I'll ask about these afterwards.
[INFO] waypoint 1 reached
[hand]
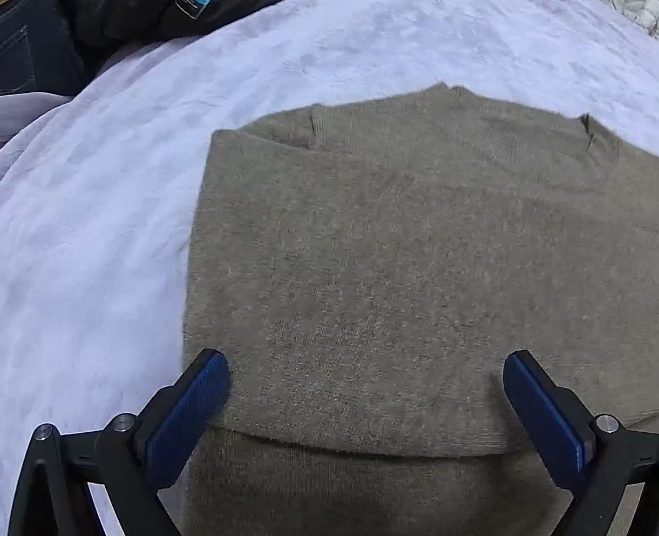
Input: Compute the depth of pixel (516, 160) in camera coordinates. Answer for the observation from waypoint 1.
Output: 18.0 cm
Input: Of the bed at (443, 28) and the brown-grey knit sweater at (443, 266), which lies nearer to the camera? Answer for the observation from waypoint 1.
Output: the brown-grey knit sweater
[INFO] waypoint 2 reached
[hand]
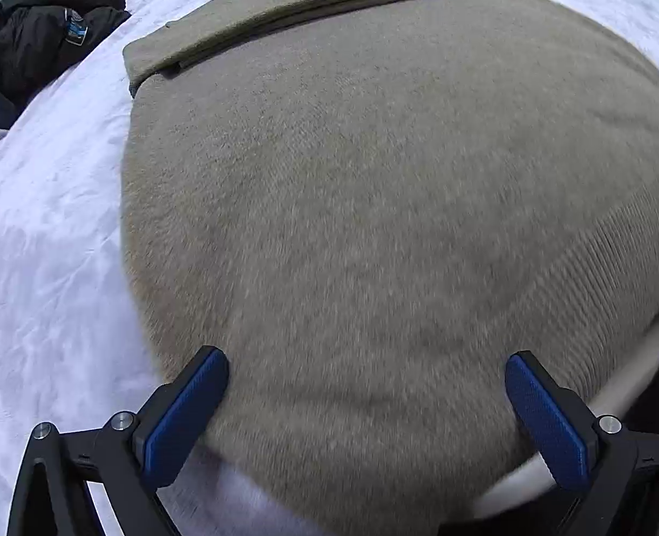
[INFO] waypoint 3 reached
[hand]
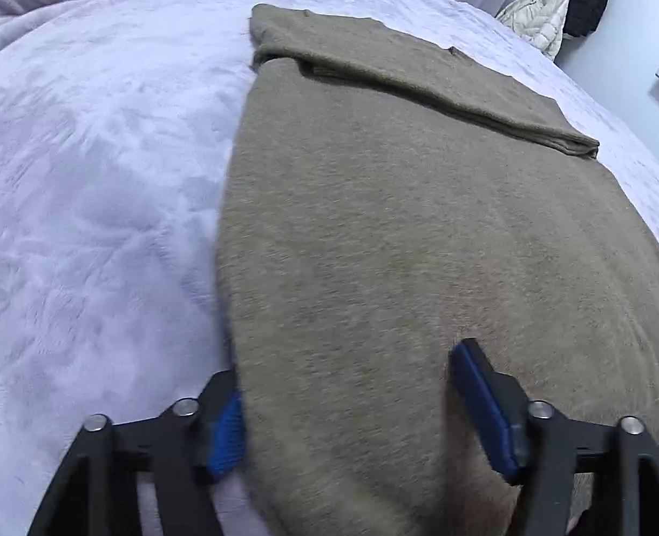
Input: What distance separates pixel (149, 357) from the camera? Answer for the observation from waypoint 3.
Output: 9.2 cm
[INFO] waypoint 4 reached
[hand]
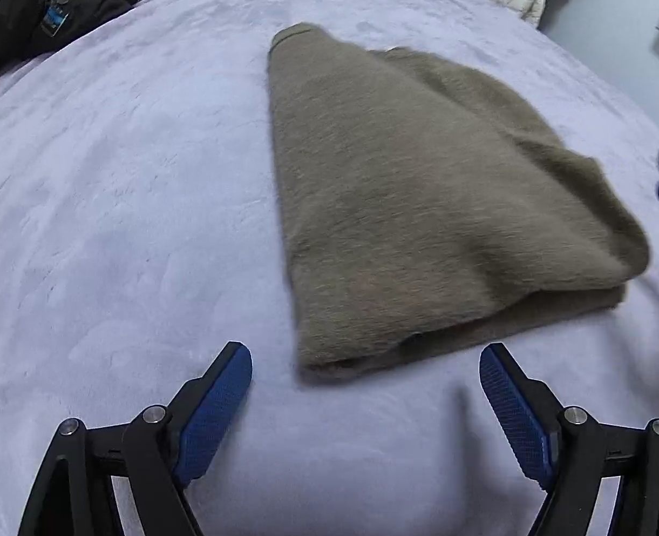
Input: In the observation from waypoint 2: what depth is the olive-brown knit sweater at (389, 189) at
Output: 12.0 cm
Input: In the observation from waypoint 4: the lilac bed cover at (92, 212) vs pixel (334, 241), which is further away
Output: the lilac bed cover at (92, 212)
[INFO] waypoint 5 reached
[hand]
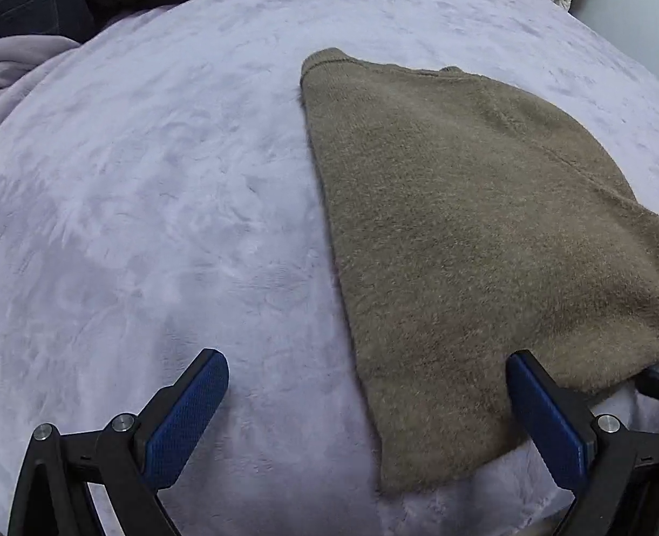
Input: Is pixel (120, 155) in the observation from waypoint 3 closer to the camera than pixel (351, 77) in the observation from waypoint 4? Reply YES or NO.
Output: YES
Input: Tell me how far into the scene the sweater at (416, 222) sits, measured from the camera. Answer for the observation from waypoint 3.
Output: 14.7 cm
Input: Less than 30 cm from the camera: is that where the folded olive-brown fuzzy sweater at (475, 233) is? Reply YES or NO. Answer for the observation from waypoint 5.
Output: YES
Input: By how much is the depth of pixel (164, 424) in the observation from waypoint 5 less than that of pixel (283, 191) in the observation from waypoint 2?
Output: 5.8 cm
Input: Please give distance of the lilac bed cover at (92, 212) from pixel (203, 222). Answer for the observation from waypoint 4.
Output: 7.1 cm
